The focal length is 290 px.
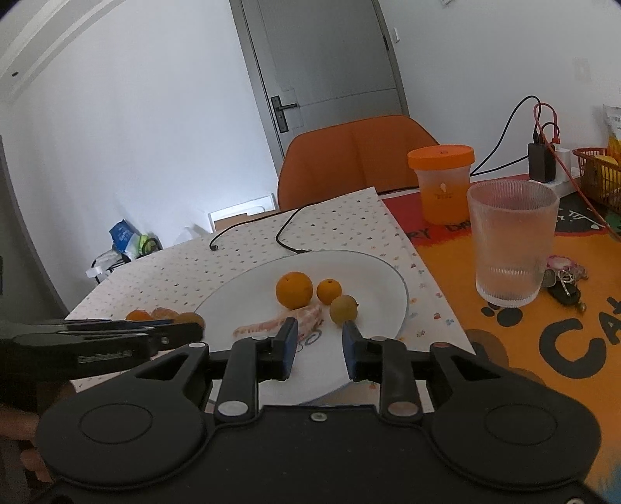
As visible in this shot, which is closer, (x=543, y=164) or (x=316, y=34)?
(x=543, y=164)

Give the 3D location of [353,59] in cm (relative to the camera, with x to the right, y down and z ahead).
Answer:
(21.0, -121.1, 147.9)

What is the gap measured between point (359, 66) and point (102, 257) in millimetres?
2298

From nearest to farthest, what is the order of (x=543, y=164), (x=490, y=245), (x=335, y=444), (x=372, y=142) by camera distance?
(x=335, y=444) → (x=490, y=245) → (x=543, y=164) → (x=372, y=142)

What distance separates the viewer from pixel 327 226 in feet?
1.650

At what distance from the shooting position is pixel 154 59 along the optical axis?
1.378 metres

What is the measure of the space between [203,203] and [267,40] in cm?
116.9

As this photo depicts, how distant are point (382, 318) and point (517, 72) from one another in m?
0.858

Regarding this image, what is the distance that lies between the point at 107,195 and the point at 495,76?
8.140ft

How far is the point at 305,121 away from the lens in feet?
5.413

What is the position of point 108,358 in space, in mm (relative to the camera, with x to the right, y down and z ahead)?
(-117, 56, 122)

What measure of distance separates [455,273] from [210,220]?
6.079 ft

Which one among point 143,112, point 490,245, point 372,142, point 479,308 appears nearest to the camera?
point 490,245

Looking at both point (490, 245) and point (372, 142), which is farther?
point (372, 142)

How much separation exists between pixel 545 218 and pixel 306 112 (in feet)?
5.586

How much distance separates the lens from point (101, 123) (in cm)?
151.8

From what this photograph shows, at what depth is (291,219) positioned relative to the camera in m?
0.591

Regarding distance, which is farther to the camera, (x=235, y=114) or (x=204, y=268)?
(x=235, y=114)

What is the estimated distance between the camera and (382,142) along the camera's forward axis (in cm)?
77.5

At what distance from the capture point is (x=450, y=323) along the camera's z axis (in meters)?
0.229

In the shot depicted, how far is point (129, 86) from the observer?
1.438 meters

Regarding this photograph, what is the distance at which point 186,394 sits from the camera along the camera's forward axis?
61mm

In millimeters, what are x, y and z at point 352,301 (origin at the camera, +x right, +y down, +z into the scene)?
(30, 40, 255)
